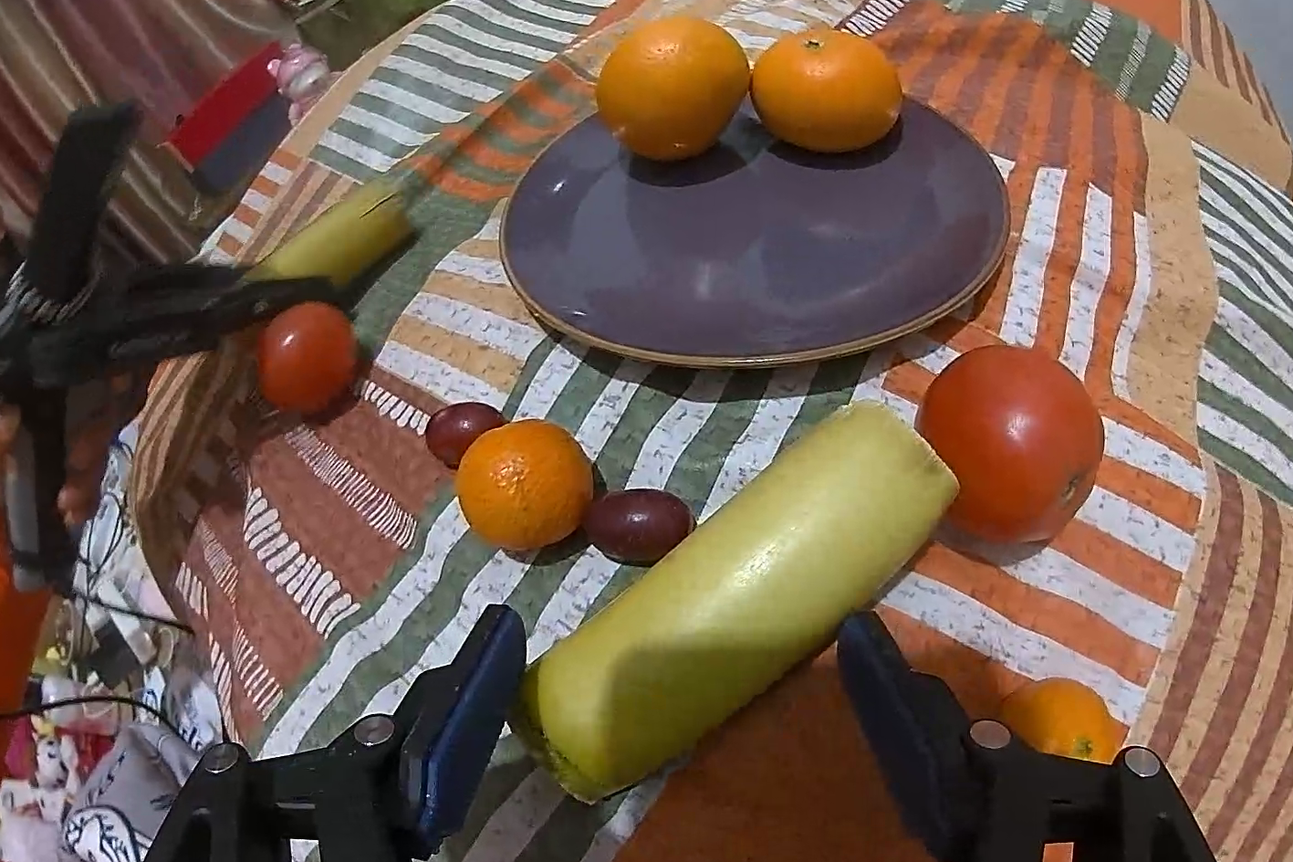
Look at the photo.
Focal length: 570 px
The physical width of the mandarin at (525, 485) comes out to 4 centimeters.
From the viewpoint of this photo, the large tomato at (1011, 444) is 10 centimeters away.
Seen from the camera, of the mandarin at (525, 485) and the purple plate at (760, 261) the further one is the purple plate.
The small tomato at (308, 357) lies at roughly 18 centimeters from the camera.
